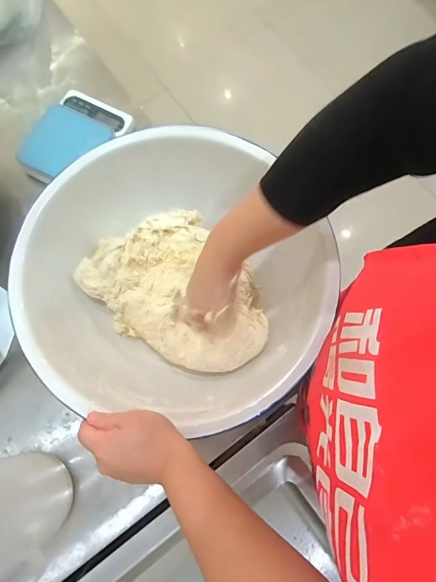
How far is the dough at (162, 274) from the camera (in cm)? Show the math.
Endpoints: (112, 237), (234, 370)
Real size ~ 26.2 cm
Size in pixels = sqrt((234 - 112)**2 + (370 - 237)**2) = 180 px
Focal length ~ 360 px
Depth = focal length * real size / size in pixels = 360 * 26.2 / 180 = 52.4 cm
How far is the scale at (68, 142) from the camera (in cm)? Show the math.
Endpoints: (27, 174), (125, 112)
Real size ~ 20.6 cm
Size in pixels = sqrt((125 - 27)**2 + (174 - 112)**2) = 116 px
Depth = focal length * real size / size in pixels = 360 * 20.6 / 116 = 63.9 cm
